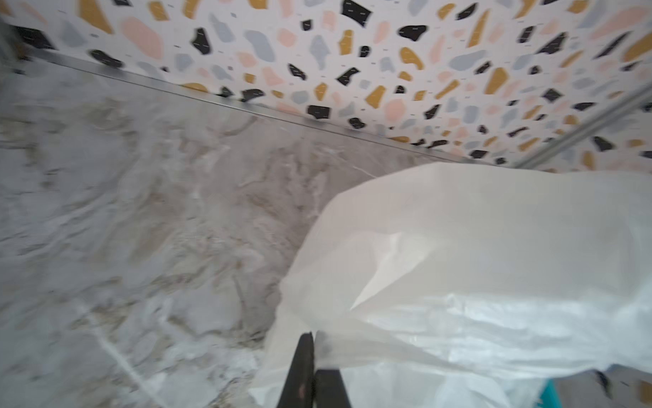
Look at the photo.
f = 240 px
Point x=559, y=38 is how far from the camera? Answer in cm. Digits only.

46

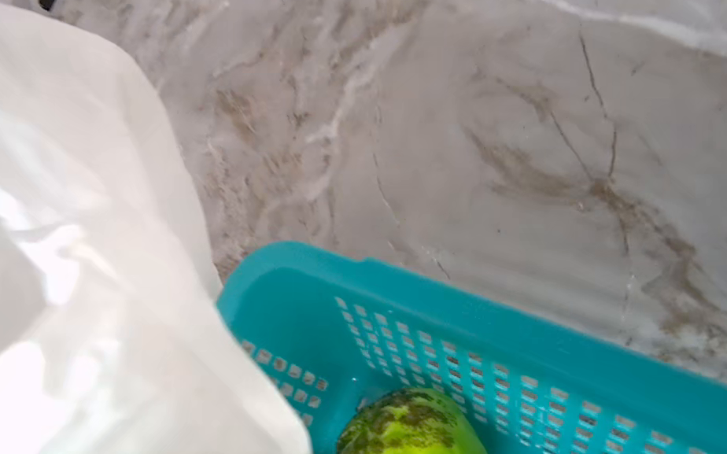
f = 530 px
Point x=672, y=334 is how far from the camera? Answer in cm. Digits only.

29

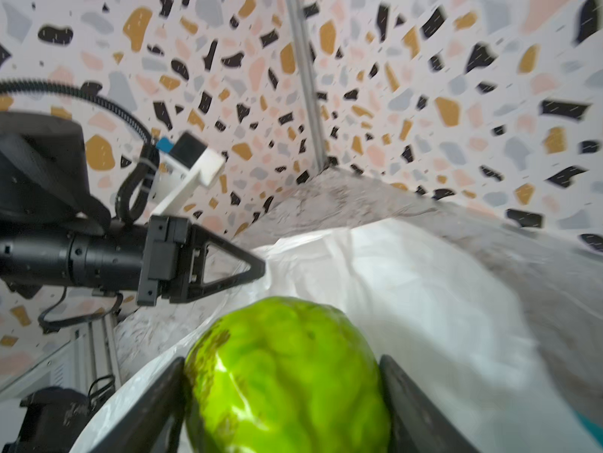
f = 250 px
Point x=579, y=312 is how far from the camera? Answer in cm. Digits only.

39

